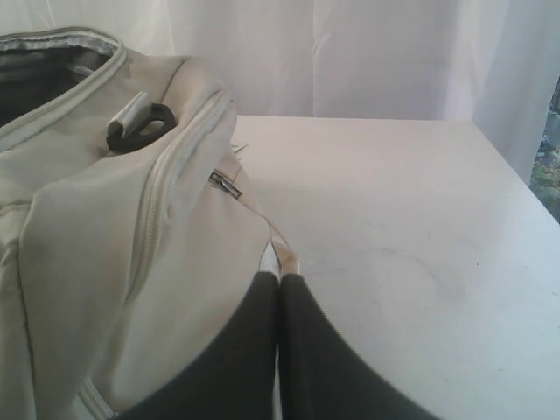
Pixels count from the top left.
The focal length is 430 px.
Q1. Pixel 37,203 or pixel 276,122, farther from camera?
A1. pixel 276,122

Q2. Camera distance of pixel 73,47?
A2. 14.6 in

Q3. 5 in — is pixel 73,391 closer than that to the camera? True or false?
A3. false

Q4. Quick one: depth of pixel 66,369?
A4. 6.4 in

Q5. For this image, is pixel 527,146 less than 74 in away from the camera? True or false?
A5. true

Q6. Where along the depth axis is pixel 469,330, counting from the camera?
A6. 13.4 in

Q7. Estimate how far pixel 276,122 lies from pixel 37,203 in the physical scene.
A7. 22.0 in

